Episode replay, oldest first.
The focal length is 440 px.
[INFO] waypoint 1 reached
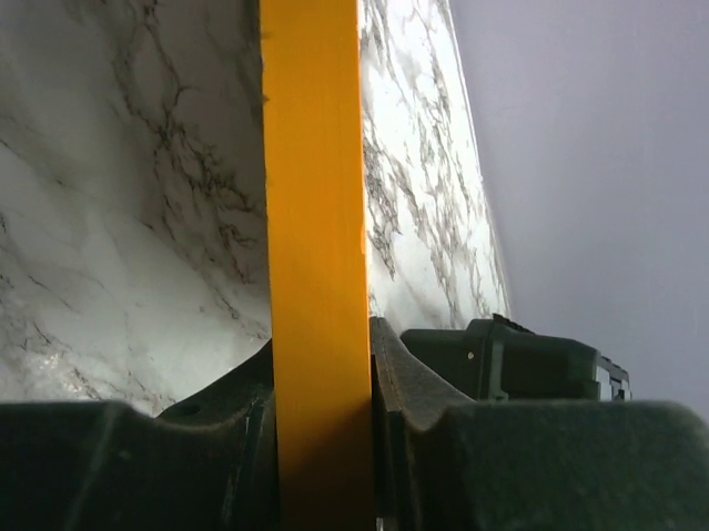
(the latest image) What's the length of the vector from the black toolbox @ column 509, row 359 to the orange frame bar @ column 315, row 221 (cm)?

Best guess: 38.0cm.

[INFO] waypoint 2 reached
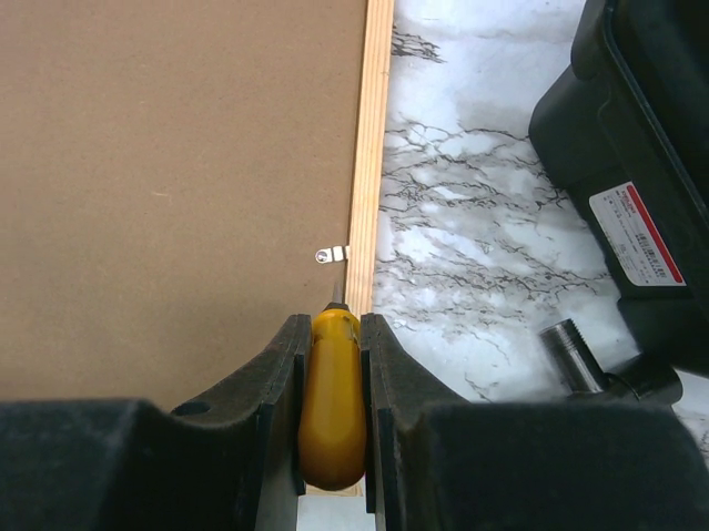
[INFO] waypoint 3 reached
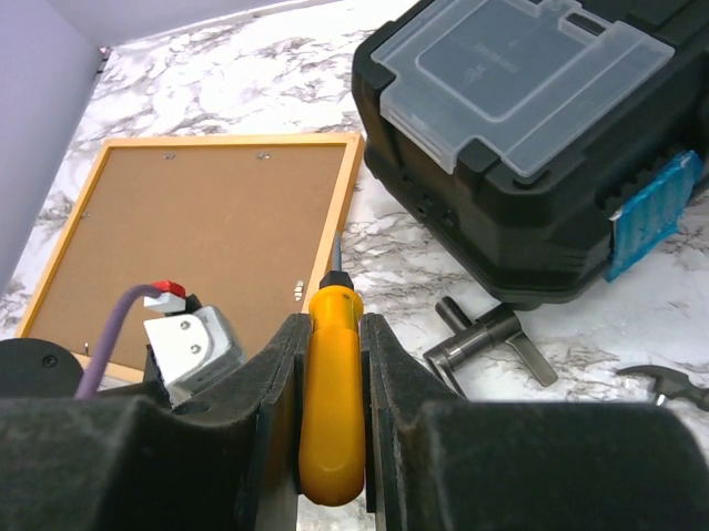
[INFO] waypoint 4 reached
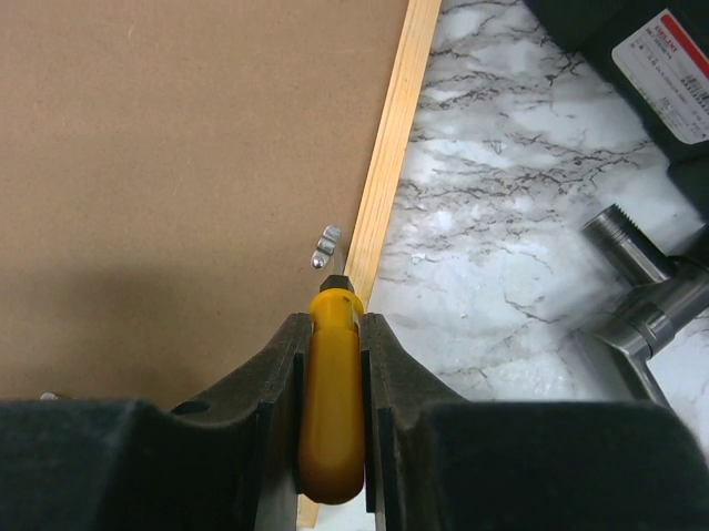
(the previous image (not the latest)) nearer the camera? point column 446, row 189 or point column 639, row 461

Point column 639, row 461 is closer to the camera.

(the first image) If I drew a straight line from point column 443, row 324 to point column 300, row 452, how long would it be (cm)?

roughly 54.1cm

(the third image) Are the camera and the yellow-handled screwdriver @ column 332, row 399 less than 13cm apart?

yep

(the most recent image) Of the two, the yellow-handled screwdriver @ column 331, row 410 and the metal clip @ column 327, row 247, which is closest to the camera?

The yellow-handled screwdriver is nearer the lens.

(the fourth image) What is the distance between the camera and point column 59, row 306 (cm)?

21.8cm from the camera.

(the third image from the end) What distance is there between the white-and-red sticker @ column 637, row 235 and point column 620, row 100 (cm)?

About 8.2cm.

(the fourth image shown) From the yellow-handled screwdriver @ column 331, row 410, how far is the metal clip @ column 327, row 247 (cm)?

I get 11.8cm.

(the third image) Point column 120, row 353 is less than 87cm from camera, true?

yep

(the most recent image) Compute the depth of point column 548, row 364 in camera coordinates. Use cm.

22.3cm or so.

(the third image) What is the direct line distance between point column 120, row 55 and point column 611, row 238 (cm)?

87.5cm or so.

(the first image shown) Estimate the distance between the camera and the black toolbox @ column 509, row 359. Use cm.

Close to 42.3cm.

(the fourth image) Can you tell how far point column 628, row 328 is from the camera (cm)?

That's 18.4cm.

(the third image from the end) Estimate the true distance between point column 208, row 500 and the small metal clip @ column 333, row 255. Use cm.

~22.3cm

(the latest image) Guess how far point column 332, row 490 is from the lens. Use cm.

The camera is 8.9cm from point column 332, row 490.

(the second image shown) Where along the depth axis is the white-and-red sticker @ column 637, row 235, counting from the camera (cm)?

The camera is 21.5cm from the white-and-red sticker @ column 637, row 235.

